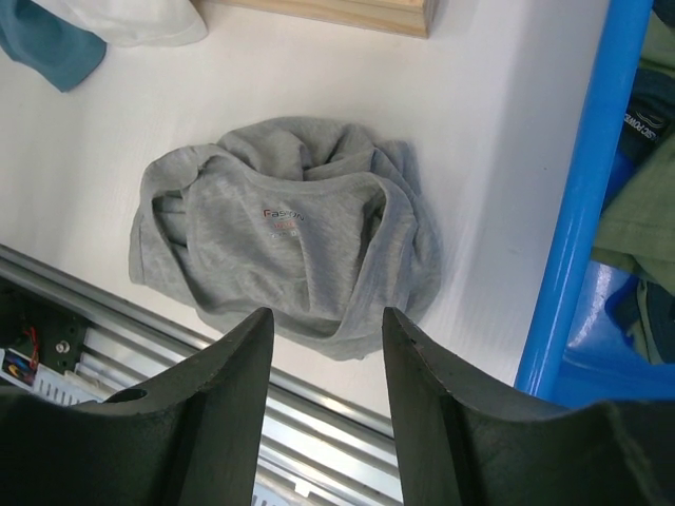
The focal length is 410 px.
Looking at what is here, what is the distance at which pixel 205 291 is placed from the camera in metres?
0.376

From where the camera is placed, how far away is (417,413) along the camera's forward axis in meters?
0.087

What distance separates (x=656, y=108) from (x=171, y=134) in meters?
0.399

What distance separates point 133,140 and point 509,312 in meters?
0.394

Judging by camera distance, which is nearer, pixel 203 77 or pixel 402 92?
pixel 402 92

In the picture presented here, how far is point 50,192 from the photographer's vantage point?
1.497 ft

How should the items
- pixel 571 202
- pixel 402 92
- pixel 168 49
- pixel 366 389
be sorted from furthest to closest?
pixel 168 49
pixel 366 389
pixel 402 92
pixel 571 202

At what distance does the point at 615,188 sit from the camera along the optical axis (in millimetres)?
295

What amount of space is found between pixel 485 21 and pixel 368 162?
147 millimetres

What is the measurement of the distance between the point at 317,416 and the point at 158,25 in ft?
1.265

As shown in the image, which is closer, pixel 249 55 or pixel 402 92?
pixel 402 92

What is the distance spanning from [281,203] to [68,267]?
11.99 inches

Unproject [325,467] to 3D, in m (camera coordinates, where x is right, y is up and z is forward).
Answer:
(-0.011, -0.199, 0.387)

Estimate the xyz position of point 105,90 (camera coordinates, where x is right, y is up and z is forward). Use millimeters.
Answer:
(-240, 173, 425)

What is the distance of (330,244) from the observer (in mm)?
308

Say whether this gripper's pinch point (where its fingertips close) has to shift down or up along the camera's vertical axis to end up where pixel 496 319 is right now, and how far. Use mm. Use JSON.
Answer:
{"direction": "down", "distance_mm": 31}

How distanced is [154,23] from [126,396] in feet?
1.296

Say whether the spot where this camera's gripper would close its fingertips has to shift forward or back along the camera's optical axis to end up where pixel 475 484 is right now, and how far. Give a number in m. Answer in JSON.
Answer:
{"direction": "back", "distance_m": 0.089}

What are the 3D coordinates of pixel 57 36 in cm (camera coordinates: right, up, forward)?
(-27.1, 21.3, 39.6)

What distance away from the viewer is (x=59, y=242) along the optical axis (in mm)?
458

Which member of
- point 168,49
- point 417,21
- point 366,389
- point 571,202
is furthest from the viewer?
point 168,49

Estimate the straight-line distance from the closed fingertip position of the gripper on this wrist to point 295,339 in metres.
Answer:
0.215

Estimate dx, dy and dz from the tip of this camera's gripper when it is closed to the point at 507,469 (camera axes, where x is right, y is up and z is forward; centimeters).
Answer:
(2.5, -0.6, -9.8)

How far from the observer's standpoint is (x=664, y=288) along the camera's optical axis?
0.908ft

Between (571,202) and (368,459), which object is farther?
(368,459)

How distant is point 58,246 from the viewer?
459mm

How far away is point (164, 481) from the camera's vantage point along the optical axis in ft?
0.189
